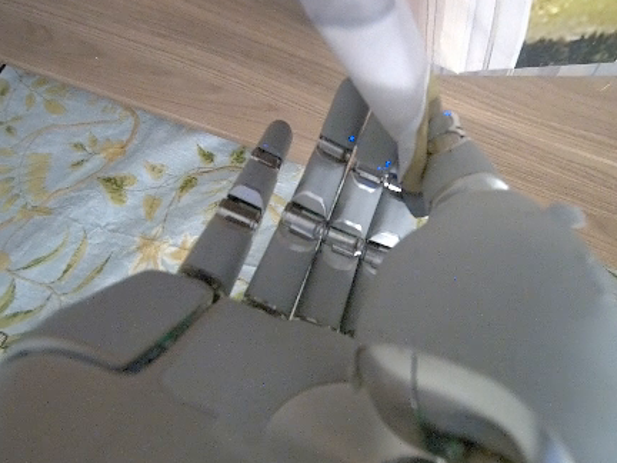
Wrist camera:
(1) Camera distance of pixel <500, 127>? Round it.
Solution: Approximately 35 cm.
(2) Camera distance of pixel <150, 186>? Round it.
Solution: Approximately 50 cm.
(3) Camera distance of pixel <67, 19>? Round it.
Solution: Approximately 44 cm.
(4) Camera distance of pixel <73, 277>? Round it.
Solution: Approximately 44 cm.
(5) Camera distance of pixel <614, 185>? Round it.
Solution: Approximately 35 cm.
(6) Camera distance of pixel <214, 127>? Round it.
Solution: Approximately 51 cm.
